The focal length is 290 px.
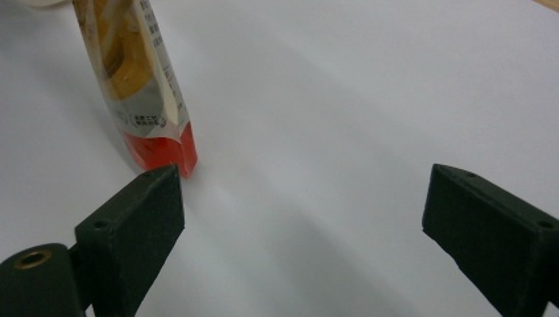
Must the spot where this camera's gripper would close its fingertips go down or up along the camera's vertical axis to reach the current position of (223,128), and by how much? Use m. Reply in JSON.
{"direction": "up", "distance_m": 0.025}

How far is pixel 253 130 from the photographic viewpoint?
0.582 feet

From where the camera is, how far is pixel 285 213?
151 millimetres

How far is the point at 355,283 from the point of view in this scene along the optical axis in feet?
0.442

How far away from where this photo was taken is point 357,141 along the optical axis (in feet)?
0.581

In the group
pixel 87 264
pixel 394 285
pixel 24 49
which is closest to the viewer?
pixel 87 264

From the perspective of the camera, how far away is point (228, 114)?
0.183m

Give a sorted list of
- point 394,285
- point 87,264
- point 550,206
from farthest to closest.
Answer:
point 550,206 > point 394,285 > point 87,264

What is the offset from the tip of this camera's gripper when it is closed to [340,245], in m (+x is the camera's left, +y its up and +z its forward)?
(-0.022, -0.037, 0.031)

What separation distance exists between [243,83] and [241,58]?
0.026 m

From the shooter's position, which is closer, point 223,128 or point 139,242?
point 139,242

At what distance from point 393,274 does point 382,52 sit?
0.164m

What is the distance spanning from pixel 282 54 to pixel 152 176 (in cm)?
15.9

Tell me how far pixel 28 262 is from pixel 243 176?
4.19 inches

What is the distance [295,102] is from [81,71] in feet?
0.489

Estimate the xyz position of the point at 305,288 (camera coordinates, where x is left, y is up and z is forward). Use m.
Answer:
(-0.012, -0.060, 0.132)

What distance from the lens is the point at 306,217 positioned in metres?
0.150

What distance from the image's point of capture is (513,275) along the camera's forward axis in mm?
64

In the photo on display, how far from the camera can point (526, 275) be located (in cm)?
6.1

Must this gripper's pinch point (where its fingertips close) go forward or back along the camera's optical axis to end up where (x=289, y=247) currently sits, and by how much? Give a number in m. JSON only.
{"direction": "forward", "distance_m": 0.029}

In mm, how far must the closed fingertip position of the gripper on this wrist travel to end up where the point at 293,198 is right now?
46

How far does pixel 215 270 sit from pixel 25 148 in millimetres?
132

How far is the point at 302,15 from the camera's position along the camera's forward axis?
0.790ft

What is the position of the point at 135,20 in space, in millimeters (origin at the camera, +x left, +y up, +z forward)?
(53, 50, 104)

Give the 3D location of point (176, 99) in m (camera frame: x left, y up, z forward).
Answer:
(0.046, 0.026, 0.128)

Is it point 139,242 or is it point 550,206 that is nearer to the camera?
point 139,242

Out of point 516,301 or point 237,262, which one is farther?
point 237,262
